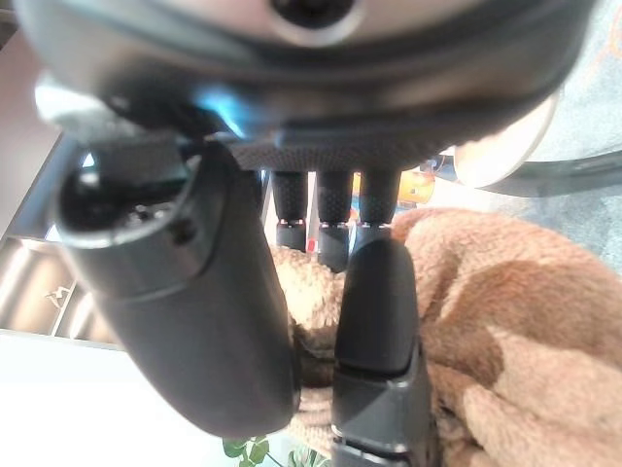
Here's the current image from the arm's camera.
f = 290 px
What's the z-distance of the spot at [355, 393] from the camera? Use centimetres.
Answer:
About 7.6 cm.
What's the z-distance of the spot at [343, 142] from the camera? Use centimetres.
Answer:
About 6.2 cm.
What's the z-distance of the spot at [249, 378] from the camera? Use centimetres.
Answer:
About 6.9 cm.
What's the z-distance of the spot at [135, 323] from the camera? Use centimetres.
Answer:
About 5.5 cm.
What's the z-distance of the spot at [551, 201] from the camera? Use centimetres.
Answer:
About 71.8 cm.
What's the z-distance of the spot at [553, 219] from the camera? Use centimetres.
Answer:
About 70.4 cm.
